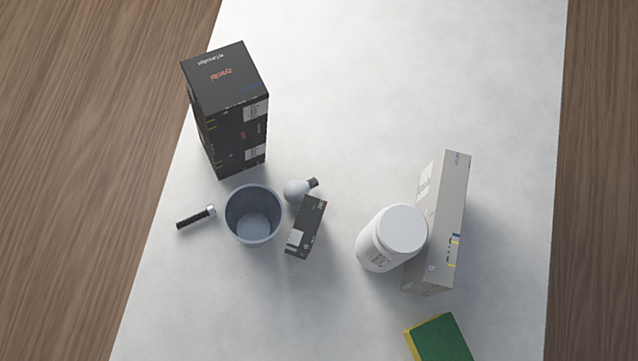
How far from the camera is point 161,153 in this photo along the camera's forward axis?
1.57 m

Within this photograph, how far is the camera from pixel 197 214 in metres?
0.68

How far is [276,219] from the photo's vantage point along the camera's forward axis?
2.112ft

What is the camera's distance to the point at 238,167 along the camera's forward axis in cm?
68.9

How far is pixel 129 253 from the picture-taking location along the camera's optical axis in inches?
58.17

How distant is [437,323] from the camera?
2.116 ft

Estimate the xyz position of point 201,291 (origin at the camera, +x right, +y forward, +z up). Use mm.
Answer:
(-145, 660, -136)

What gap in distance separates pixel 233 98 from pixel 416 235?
0.24 metres

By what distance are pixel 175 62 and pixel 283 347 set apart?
1.23 meters

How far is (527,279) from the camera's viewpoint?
71.3 cm

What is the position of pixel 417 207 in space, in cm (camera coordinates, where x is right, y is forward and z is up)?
(13.0, 70.8, -3.5)

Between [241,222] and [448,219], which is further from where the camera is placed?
[241,222]

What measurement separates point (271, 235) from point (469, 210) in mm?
291

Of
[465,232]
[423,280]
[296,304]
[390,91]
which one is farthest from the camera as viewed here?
[390,91]

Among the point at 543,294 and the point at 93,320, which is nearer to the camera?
the point at 543,294

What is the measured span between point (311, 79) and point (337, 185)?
160mm

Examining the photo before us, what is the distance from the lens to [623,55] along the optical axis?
6.136ft
